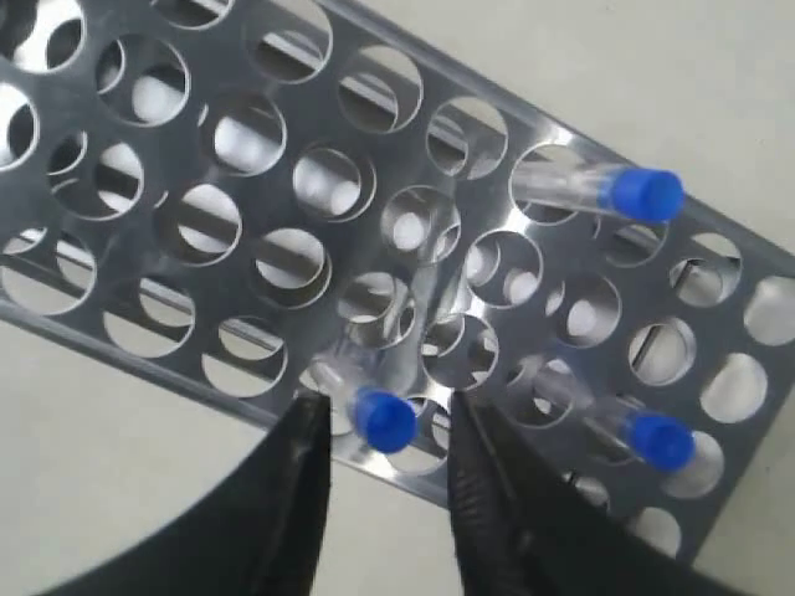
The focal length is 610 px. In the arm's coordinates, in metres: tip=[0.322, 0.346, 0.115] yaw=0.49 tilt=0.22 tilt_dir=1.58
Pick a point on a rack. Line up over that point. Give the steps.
Rack: pixel (188, 163)
Where the gripper would land: (387, 412)
Error right in the image ≈ -0.047 m
Error up in the image ≈ 0.051 m
Image right, in the arm's axes = (cos(yaw), sin(yaw)) = (cos(0.49), sin(0.49)) = (0.882, 0.471)
Image up, in the arm's axes = (-sin(yaw), cos(yaw)) = (-0.471, 0.882)
Move = error right * image right + error up * image up = -0.047 * (0.882, 0.471) + 0.051 * (-0.471, 0.882) = (-0.065, 0.023) m
Target = tip + move = (0.322, 0.346) + (-0.065, 0.023) = (0.257, 0.369) m
Length of the move = sqrt((-0.065)^2 + 0.023^2) = 0.069 m
Lined up before moving (within 0.02 m)? 0.069 >= 0.02, so no
